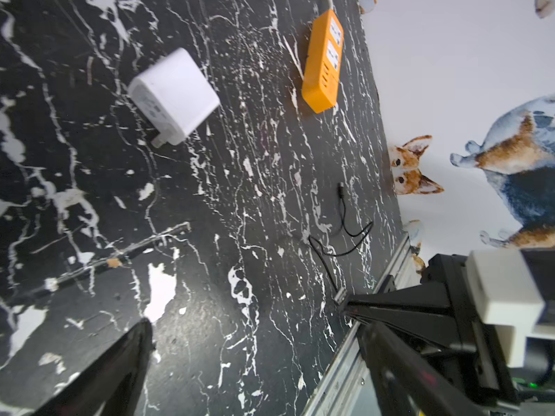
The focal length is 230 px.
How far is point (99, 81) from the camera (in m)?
0.167
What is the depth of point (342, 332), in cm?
37.0
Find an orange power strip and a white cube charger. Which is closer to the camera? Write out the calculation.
Orange power strip: pixel (325, 45), depth ≈ 35.5 cm
White cube charger: pixel (170, 91), depth ≈ 17.4 cm
Depths: 17.4 < 35.5
Answer: white cube charger
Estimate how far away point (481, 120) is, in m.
0.527
